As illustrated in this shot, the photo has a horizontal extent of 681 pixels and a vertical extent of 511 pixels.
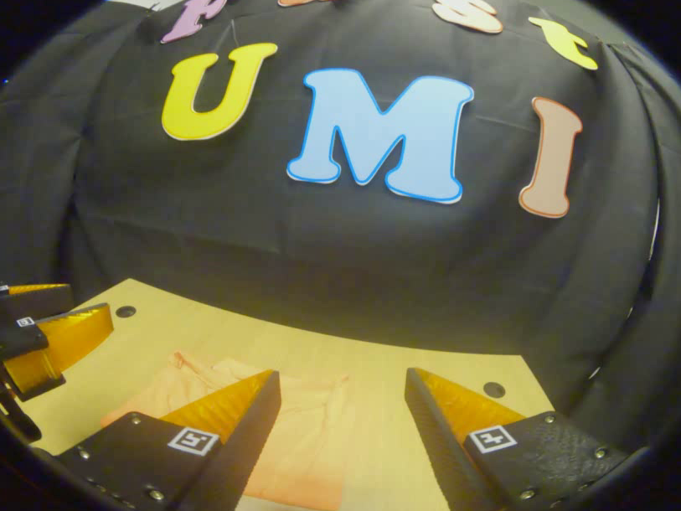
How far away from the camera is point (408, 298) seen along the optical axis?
54.6cm

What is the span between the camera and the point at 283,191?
20.77 inches

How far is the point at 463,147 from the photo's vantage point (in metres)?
0.44

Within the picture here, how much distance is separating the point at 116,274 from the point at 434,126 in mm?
1005

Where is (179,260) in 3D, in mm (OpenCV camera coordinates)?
(-416, 11, 603)

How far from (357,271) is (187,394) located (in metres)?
0.42

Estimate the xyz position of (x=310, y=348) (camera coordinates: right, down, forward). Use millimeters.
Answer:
(-62, 213, 513)

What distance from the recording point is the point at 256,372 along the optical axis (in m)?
0.41

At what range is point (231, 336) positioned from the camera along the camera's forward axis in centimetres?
50.1

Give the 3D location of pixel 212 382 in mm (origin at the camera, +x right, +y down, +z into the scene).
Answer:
(-211, 235, 356)

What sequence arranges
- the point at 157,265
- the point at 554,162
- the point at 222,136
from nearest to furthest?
the point at 554,162, the point at 222,136, the point at 157,265

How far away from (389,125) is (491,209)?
27.4cm

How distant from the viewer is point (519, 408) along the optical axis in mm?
353

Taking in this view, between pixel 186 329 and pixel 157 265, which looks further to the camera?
pixel 157 265

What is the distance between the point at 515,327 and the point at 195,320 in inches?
29.55

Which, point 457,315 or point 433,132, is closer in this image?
point 433,132

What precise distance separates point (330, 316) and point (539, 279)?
1.628ft

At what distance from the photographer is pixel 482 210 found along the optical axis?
47.1cm

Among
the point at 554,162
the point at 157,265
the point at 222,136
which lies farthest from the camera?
the point at 157,265

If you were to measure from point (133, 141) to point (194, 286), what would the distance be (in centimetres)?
52.5

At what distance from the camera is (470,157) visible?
444 mm

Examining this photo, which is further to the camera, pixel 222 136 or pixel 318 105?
pixel 222 136

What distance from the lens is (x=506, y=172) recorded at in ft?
1.43
